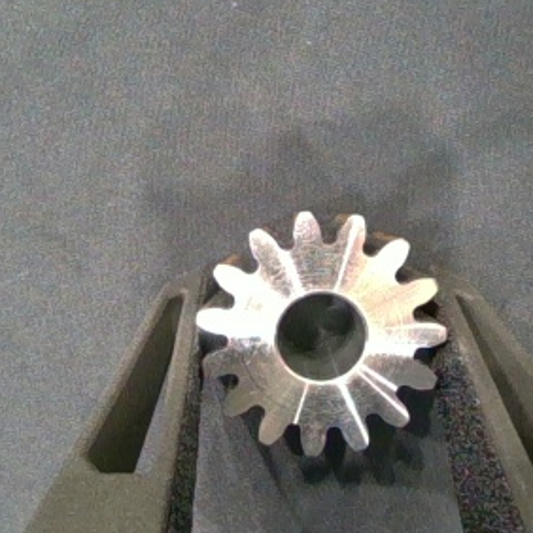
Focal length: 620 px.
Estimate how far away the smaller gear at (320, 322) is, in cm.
10.8
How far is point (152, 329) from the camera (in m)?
0.103
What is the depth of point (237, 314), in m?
0.107
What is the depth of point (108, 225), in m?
0.126
